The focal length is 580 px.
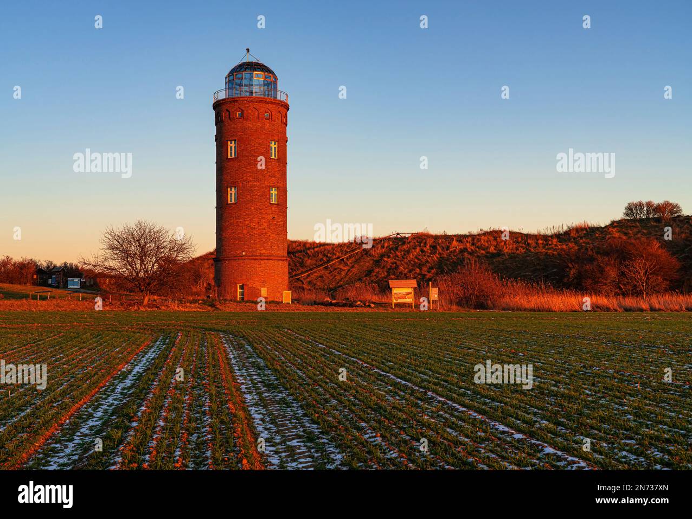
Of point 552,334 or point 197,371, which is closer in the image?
point 197,371

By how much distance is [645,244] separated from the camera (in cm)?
5050

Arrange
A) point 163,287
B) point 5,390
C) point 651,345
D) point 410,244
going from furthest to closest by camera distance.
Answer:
1. point 410,244
2. point 163,287
3. point 651,345
4. point 5,390

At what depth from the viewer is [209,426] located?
7.66m

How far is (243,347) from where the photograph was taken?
17532 mm

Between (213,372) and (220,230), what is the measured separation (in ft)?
116

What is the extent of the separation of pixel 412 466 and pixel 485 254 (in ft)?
214

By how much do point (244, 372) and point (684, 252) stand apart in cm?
5655

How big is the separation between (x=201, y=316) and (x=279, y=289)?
14.8 metres

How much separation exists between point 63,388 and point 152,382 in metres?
1.56

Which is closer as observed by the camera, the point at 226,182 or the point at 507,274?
the point at 226,182

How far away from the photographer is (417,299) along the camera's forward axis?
43933 millimetres

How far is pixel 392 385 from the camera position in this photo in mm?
10567

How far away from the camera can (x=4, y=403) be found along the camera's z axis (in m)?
9.21

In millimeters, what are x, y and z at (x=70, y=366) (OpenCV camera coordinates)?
(-6256, 2435, 13056)

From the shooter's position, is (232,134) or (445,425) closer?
(445,425)

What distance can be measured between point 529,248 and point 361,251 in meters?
21.2

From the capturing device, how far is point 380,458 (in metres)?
6.18

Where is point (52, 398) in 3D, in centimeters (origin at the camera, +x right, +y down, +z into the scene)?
(-483, 229, 948)

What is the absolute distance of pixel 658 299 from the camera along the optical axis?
39070 mm

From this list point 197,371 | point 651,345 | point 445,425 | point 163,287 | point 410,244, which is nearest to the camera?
point 445,425

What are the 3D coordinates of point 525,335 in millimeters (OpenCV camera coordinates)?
(6445, 2722, 20718)

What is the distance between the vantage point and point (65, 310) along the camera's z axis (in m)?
37.5
